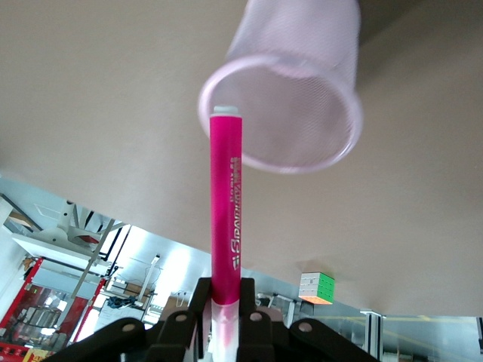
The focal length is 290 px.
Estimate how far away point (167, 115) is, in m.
0.31
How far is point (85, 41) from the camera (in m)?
0.25
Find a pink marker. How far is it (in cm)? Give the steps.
Location: (225, 121)
Edges: (212, 234), (240, 234)
Size in the image = 240 - 212 = 28 px
Actual size ~ 1.3 cm
Depth = focal length * actual size / size in the image = 290 * 1.3 / 28 = 13.5 cm
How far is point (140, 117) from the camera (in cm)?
32.6
